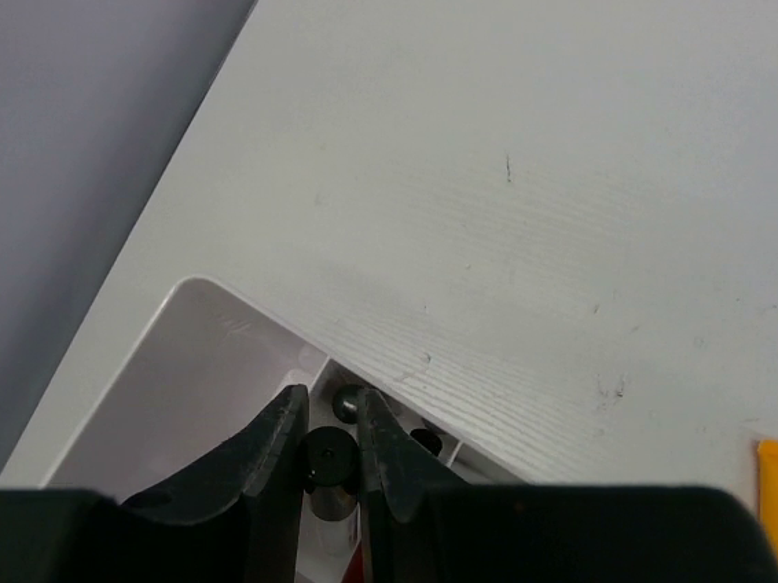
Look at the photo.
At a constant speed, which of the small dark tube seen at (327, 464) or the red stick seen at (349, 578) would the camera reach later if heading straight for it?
the red stick
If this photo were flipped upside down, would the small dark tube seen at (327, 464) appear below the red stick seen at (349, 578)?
yes
